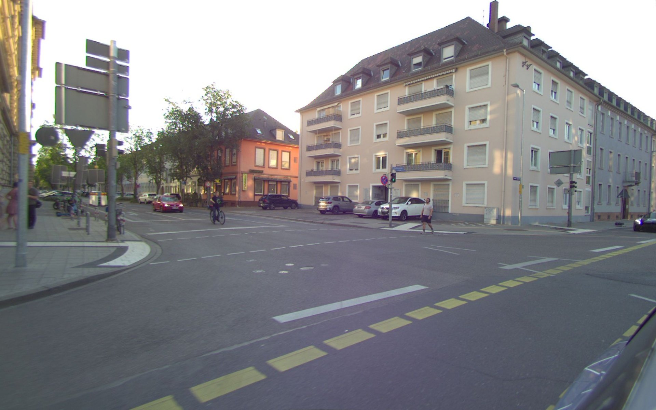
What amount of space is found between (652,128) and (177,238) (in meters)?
56.8

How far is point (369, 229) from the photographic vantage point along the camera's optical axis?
703 inches

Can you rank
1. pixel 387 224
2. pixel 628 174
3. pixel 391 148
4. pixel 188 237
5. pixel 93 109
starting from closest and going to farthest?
pixel 93 109 < pixel 188 237 < pixel 387 224 < pixel 391 148 < pixel 628 174

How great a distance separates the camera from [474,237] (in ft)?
49.6

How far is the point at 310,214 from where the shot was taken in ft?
96.0

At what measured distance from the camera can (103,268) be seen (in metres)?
7.15

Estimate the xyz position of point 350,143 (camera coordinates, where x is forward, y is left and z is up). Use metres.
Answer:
(33.65, -2.67, 5.50)

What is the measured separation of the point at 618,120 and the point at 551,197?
1830 cm

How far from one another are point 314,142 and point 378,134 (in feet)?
29.0

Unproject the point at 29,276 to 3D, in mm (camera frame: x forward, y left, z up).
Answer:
(6005, 5212, -1284)

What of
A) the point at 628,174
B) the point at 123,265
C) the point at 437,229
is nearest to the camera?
the point at 123,265

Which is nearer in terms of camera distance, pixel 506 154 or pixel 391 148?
pixel 506 154

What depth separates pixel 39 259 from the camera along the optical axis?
24.5ft

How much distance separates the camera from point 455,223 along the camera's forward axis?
22325 millimetres

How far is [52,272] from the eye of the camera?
6332mm

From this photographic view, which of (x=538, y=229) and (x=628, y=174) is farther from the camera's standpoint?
(x=628, y=174)

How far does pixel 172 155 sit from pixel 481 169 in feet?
123

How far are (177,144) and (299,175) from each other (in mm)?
17222

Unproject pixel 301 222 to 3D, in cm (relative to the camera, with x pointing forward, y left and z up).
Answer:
(2206, 143, -136)

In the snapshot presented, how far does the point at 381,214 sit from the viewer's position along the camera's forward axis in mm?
24110

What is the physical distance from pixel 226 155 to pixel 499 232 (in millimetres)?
35065

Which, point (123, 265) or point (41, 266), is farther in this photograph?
point (123, 265)

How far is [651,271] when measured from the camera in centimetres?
764
